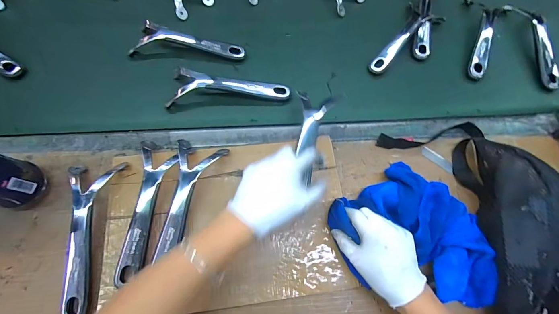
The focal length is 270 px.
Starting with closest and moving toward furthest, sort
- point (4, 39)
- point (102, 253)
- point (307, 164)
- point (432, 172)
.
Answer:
point (307, 164) < point (102, 253) < point (432, 172) < point (4, 39)

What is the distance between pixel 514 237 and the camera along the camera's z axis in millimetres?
348

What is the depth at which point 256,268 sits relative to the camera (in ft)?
1.279

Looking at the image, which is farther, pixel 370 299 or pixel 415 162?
pixel 415 162

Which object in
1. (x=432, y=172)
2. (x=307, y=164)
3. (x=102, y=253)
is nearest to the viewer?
(x=307, y=164)

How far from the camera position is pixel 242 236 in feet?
1.033

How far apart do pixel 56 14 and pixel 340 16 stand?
60.2cm

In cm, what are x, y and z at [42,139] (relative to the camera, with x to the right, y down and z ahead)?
(-40.0, -3.0, 44.9)

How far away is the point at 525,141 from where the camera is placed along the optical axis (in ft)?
1.596

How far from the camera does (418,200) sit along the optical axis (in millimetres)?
383

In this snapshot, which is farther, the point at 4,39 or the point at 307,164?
the point at 4,39

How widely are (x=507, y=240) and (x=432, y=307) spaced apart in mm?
139

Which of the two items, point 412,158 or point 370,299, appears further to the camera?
point 412,158

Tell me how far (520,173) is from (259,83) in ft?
1.391

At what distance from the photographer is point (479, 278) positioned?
0.374m

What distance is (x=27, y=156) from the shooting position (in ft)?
1.432

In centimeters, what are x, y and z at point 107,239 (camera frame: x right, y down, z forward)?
(-25.6, 12.4, 39.6)

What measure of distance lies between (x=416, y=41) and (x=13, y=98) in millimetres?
780

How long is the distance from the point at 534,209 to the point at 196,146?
0.499 meters

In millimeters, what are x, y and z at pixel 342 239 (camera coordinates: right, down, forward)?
(88, 116, 373)

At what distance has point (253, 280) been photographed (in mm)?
382

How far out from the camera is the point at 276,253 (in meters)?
0.397

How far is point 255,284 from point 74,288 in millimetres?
244
